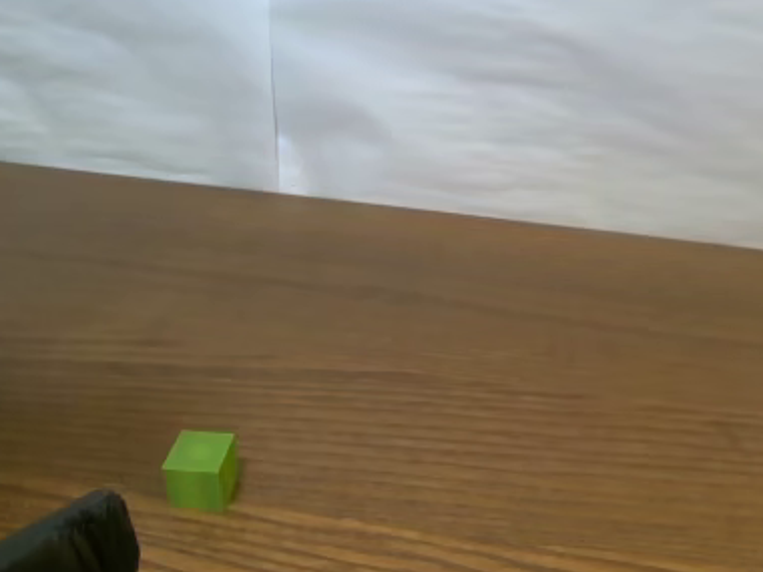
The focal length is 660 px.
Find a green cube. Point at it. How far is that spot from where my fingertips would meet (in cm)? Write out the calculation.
Where the fingertips would meet: pixel (454, 532), depth ≈ 9.9 cm
Green cube: pixel (199, 466), depth ≈ 30.7 cm
Ahead = object depth − fingertip depth = 30.7 − 9.9 = 20.8 cm
Right of the fingertips ≈ -11.9 cm
Down from the fingertips ≈ 3.3 cm
Straight-line distance = √(ahead² + right² + down²) = √(20.8² + (-11.9)² + 3.3²) = 24.2 cm
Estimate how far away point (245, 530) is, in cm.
30.7
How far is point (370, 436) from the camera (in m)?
0.368
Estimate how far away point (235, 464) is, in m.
0.326
